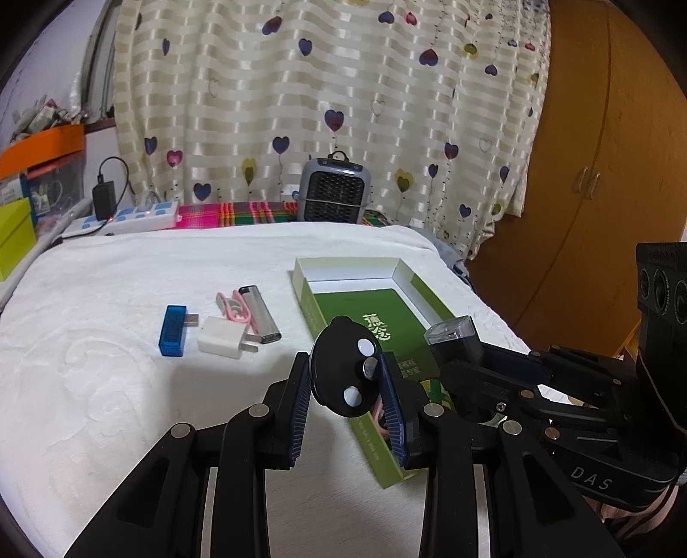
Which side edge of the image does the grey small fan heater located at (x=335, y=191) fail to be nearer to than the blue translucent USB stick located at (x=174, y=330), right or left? left
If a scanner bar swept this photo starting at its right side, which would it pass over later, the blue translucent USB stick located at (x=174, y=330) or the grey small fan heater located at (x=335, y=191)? the blue translucent USB stick
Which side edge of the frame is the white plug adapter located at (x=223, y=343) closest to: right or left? left
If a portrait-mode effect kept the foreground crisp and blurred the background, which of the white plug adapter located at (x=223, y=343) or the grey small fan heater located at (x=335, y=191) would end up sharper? the white plug adapter
